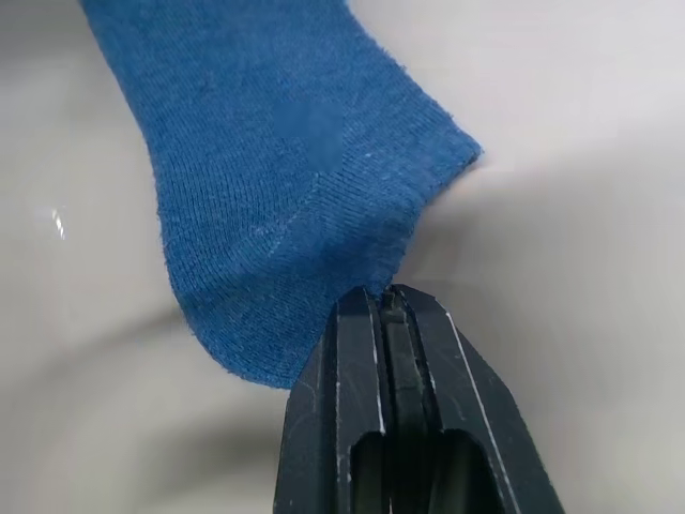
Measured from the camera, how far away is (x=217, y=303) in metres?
0.099

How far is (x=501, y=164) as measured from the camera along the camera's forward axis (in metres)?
0.111

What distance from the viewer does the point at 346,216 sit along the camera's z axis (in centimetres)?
10.1

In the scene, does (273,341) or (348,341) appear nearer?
(348,341)

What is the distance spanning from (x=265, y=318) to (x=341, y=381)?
0.039m

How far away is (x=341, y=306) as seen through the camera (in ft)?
0.267

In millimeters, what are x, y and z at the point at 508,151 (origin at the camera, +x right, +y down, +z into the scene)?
(46, -28, 113)

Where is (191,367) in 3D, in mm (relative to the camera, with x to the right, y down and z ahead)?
(-35, 27, 102)

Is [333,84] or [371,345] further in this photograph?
[333,84]

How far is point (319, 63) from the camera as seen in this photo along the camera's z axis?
0.117 metres

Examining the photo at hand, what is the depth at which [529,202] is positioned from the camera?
0.352 feet

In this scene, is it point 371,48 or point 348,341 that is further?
point 371,48

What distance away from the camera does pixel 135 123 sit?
12.2cm

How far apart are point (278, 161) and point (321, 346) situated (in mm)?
55

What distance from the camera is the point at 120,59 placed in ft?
0.402

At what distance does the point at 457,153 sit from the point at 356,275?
3.9 centimetres

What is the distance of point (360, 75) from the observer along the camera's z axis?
0.378 feet

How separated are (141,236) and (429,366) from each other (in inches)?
3.18

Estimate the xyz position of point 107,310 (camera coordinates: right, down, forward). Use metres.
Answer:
(-0.057, 0.013, 0.104)

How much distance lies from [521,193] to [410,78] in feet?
0.141

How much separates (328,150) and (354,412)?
0.069 meters
